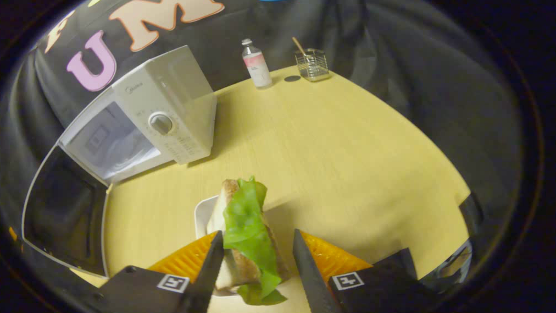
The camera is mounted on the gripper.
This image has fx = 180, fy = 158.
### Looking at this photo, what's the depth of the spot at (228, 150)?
13.7 in.

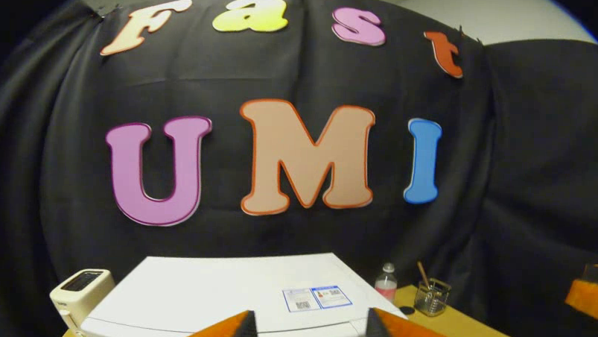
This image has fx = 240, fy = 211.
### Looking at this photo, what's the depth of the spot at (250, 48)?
22.9 in.

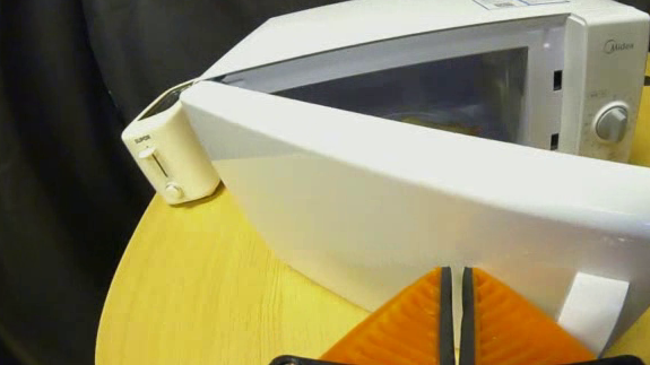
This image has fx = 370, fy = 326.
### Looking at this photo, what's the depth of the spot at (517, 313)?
4.0 in.

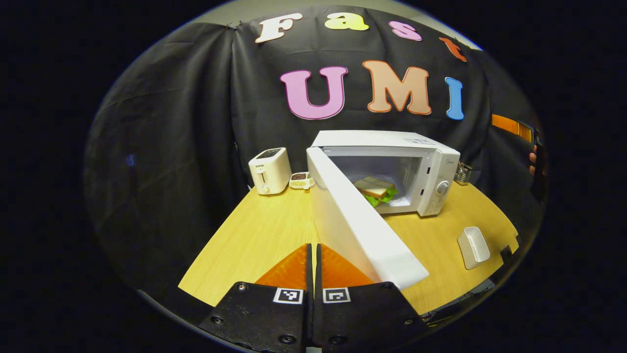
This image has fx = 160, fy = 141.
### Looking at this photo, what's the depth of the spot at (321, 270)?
3.7 in.

